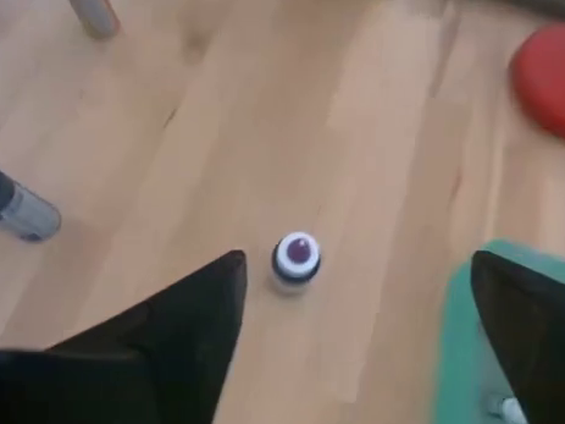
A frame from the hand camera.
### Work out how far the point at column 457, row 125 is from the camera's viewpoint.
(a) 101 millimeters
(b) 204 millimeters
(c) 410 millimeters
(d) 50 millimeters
c

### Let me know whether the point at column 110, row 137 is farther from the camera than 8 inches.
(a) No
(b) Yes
b

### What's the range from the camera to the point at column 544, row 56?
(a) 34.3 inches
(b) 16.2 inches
b

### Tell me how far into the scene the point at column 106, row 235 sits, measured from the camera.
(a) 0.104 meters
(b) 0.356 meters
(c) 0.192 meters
b

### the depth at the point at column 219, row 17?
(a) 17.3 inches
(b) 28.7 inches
a

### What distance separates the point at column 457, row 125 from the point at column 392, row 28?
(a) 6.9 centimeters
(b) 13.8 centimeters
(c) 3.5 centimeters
b

